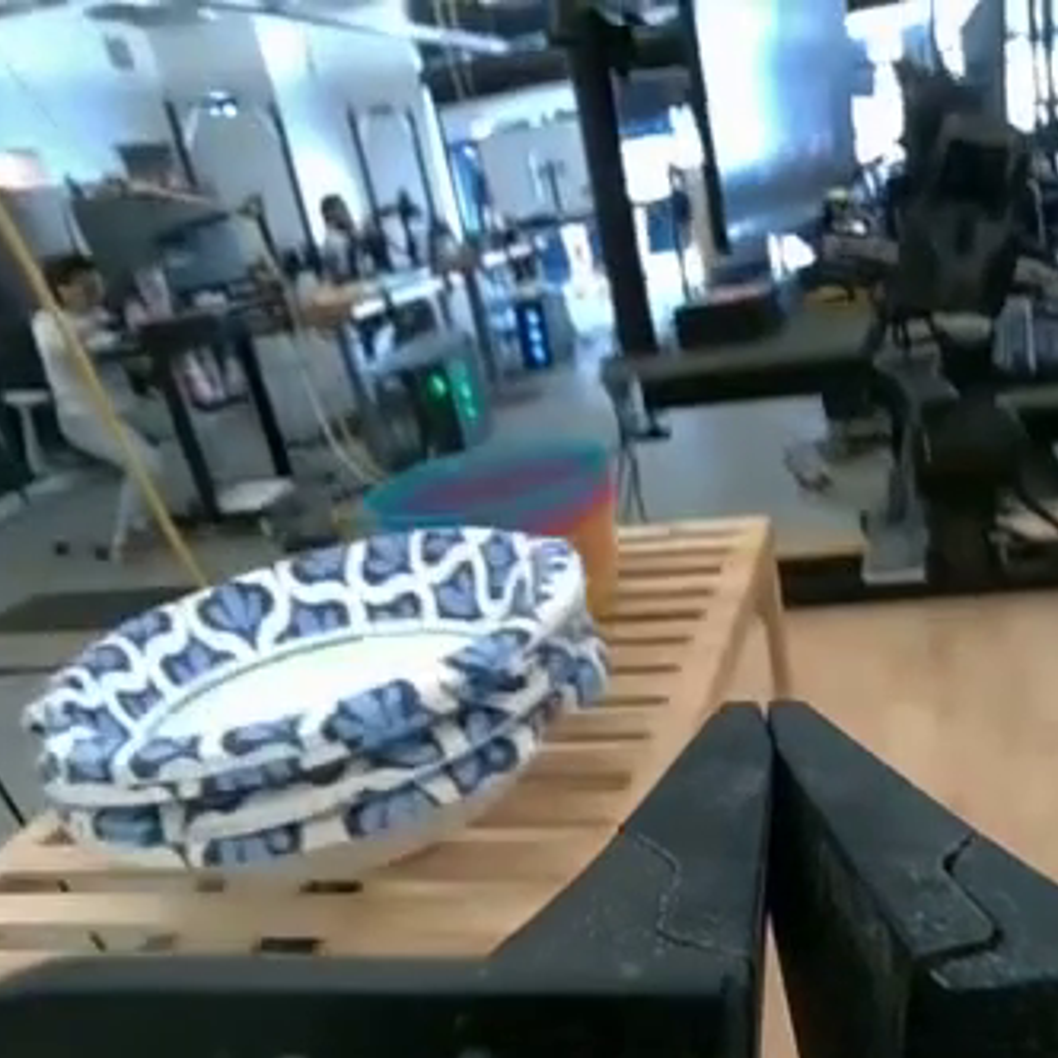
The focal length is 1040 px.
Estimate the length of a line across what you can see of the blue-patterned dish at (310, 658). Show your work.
Real size: about 16.7 cm
Opposite edges: (41, 740), (582, 581)
Apparent size = sqrt((582 - 41)^2 + (740 - 581)^2) = 564 px
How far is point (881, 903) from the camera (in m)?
0.067
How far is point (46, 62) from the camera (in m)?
4.264
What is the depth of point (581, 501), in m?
0.472
